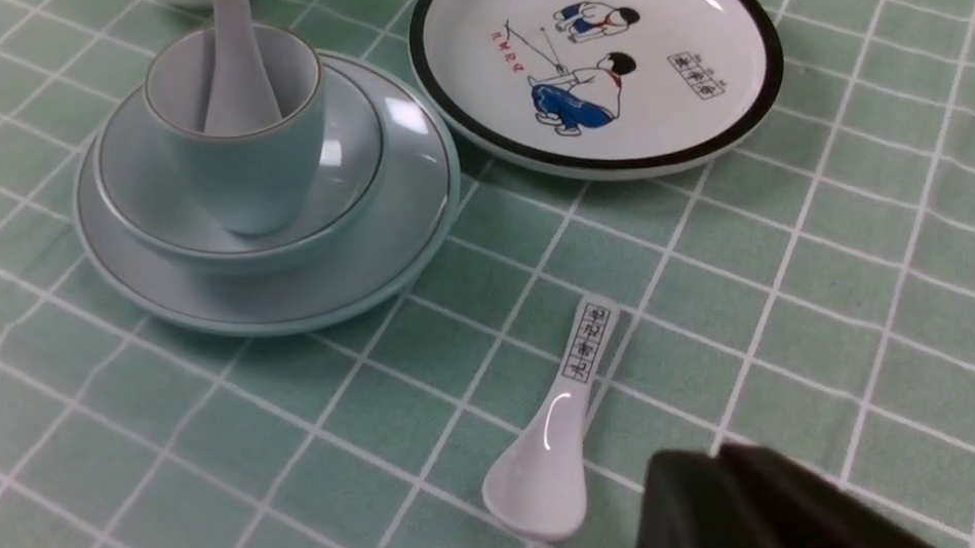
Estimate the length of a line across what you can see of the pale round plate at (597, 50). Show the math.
Actual size: about 19.1 cm
Opposite edges: (410, 50), (783, 60)
Apparent size = sqrt((783 - 410)^2 + (60 - 50)^2) = 373 px
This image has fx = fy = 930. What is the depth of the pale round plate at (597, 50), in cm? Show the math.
Distance = focal length * actual size / apparent size = 930 * 19.1 / 373 = 47.6 cm
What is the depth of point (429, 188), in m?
0.441
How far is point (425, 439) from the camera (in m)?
0.383
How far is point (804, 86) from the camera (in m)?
0.501
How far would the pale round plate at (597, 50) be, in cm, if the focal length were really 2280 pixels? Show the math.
Distance = focal length * actual size / apparent size = 2280 * 19.1 / 373 = 116.8 cm
